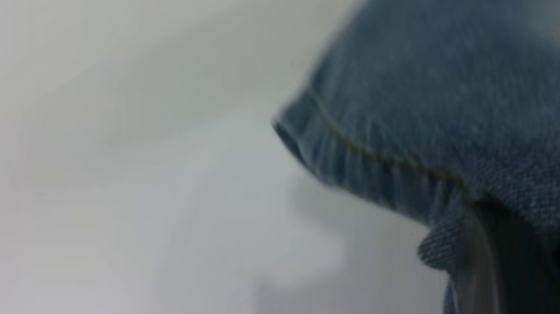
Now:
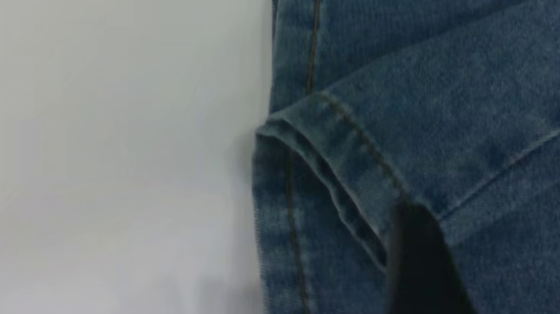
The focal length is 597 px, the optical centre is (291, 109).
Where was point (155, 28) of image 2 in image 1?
out of view
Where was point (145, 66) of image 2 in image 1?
out of view
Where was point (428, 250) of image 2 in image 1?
on the gripper
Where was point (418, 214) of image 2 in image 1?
on the gripper
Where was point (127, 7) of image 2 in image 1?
out of view
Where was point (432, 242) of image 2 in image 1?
on the gripper
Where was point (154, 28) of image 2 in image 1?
out of view
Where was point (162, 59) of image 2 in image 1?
out of view
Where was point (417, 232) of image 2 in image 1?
on the gripper
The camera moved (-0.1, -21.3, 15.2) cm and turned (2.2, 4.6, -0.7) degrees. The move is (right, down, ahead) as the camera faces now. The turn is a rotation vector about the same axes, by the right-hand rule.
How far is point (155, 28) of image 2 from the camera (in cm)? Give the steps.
Same point in image 1: out of view, so can't triangulate
Depth ≈ 23.4 cm
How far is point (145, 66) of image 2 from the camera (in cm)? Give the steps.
Same point in image 1: out of view, so can't triangulate
Depth ≈ 23.0 cm
